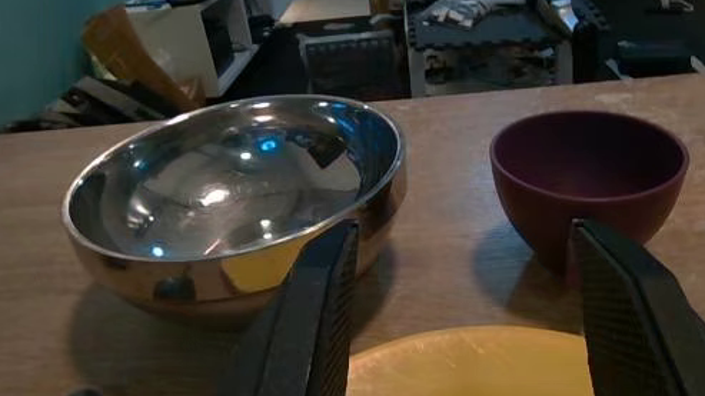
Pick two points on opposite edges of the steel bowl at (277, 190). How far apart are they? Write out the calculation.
Actual span ≈ 15.3 cm
Edge pixels: (89, 271), (402, 137)
Apparent span = sqrt((402 - 89)^2 + (271 - 137)^2) = 340 px
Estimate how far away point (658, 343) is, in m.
0.073
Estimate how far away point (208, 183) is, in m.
0.324
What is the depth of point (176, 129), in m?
0.326
